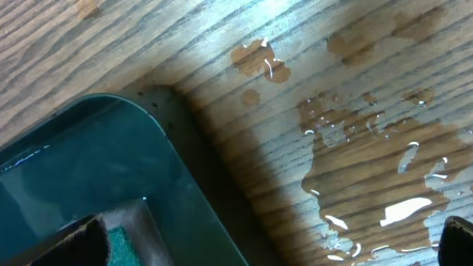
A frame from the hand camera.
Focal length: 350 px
Tell me if the green sponge @ (126, 264) is further right than the fingers. Answer in JSON.
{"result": false}
Ignoring left-right and up-down, how far ahead of the fingers along the gripper's axis is the green sponge @ (126, 264) in centimeters? A rough figure will do. Answer in JSON.
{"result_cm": 5}
